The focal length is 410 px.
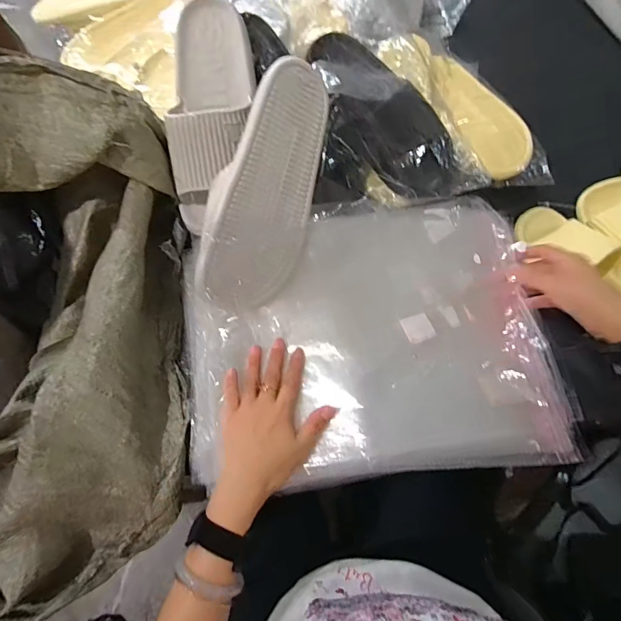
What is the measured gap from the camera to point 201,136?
47.1cm

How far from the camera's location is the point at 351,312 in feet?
1.623

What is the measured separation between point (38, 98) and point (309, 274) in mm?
349

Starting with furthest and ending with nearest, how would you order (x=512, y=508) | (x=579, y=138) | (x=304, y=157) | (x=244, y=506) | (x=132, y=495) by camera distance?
(x=579, y=138), (x=512, y=508), (x=304, y=157), (x=132, y=495), (x=244, y=506)

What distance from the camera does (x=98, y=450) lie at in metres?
0.402

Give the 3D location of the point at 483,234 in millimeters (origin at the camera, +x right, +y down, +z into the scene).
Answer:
(218, -96, 518)

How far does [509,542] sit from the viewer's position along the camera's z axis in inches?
28.57

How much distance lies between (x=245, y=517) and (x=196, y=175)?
37.8 centimetres

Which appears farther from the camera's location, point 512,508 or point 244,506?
point 512,508

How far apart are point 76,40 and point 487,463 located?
81.7cm

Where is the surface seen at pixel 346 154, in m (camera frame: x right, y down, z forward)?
(0.044, -0.193, 0.507)

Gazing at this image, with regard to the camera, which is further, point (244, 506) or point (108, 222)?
point (108, 222)

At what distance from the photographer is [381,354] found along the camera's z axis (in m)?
0.470

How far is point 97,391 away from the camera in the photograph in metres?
0.397

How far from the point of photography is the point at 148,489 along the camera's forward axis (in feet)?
1.345

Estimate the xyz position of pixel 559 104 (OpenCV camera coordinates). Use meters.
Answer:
(0.515, -0.427, 0.850)

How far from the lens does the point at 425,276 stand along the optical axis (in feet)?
1.708

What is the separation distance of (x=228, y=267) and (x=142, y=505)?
259 mm

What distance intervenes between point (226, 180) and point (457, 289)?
30.3 centimetres

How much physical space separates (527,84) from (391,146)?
0.592 metres

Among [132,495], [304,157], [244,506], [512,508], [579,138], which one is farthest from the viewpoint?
[579,138]

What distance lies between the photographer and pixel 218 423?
17.16 inches

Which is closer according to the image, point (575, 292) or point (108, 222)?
point (575, 292)
